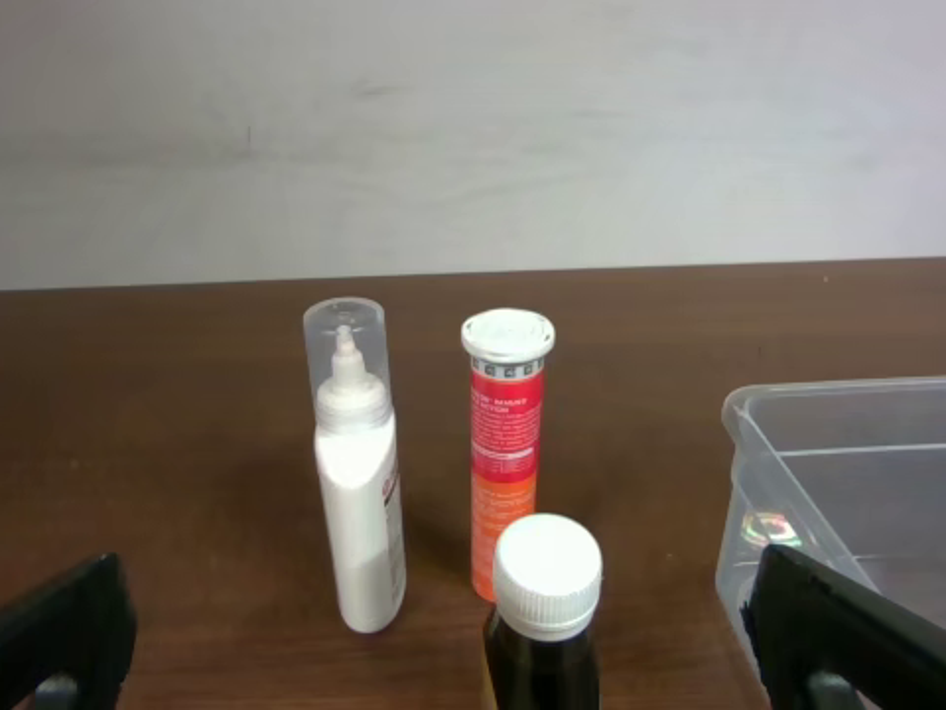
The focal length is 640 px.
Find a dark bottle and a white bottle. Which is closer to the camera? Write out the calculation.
Dark bottle: pixel (548, 561), depth: about 17.5 cm
White bottle: pixel (355, 434), depth: about 24.3 cm
Depths: 17.5 < 24.3
Answer: dark bottle
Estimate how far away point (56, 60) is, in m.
0.525
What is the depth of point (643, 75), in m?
0.543
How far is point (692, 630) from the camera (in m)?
0.282
